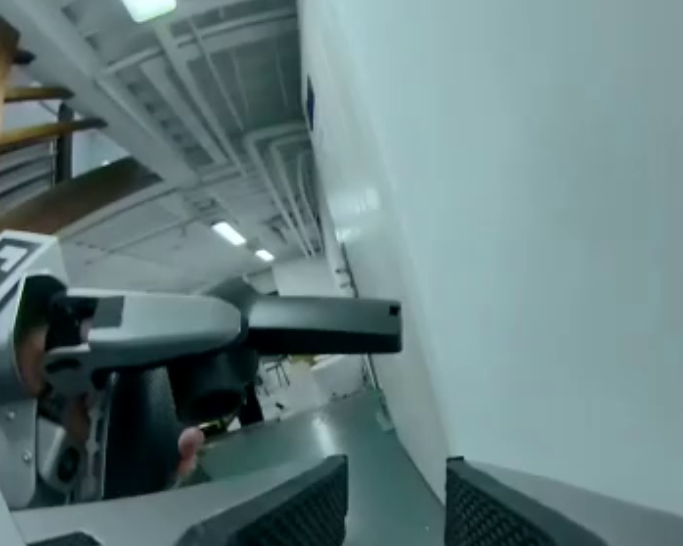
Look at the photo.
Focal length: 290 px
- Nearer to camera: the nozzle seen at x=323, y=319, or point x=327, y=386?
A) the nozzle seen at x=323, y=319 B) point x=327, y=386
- A
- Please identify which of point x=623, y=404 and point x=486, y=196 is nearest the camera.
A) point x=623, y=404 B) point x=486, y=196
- A
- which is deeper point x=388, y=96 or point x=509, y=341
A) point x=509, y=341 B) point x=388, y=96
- B
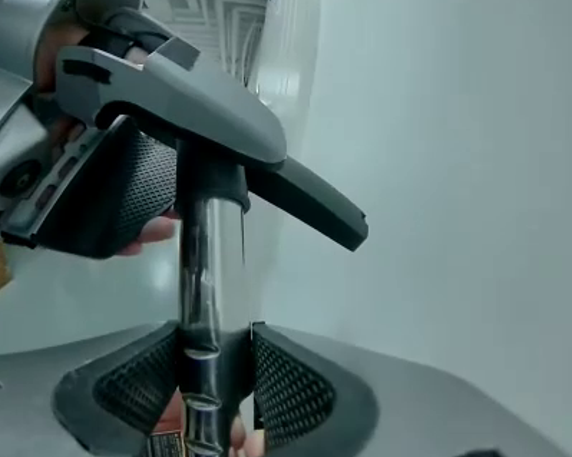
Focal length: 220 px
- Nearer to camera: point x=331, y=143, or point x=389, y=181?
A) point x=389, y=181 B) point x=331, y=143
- A
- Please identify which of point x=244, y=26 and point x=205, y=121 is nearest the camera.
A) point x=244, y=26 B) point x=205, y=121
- B
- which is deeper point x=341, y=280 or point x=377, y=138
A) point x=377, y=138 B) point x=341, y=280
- B
